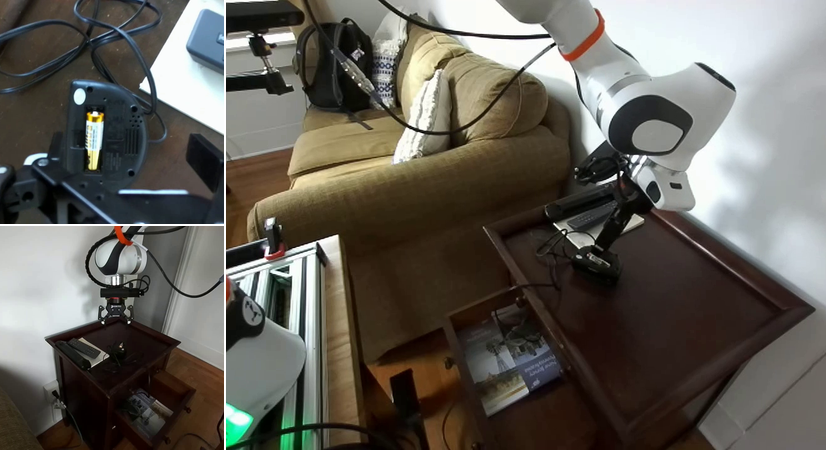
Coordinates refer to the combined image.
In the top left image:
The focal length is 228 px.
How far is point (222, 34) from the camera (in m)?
0.186
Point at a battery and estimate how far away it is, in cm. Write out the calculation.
Pixel: (94, 139)
Edges: (92, 170), (95, 111)
Span in pixels = sqrt((95 - 92)^2 + (170 - 111)^2) = 59 px
Actual span ≈ 5.0 cm
Distance = focal length * actual span / span in pixels = 228 * 5.0 / 59 = 19.3 cm
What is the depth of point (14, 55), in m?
0.239
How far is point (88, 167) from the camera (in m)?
0.192
